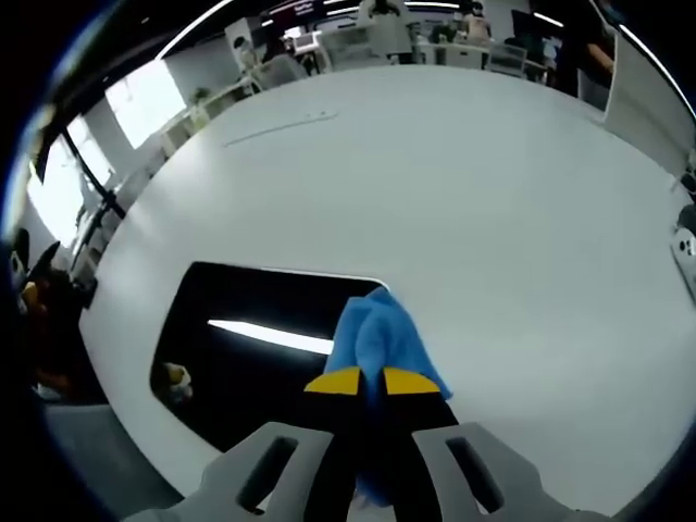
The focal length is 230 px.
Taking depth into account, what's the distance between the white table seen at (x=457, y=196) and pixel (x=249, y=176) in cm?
28
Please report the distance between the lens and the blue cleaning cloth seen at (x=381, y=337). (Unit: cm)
12
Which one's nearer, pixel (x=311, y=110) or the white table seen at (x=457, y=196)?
white table seen at (x=457, y=196)
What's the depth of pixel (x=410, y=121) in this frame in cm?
30
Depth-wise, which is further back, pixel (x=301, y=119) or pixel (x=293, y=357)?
pixel (x=301, y=119)
